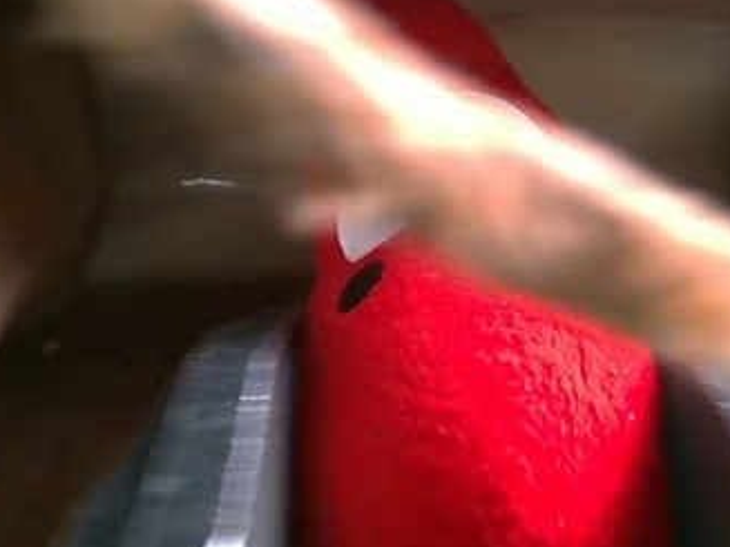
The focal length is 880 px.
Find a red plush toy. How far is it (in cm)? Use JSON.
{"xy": [481, 476], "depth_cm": 6.7}
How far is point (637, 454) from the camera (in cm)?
7.3
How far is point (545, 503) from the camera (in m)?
0.07
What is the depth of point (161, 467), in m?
0.07
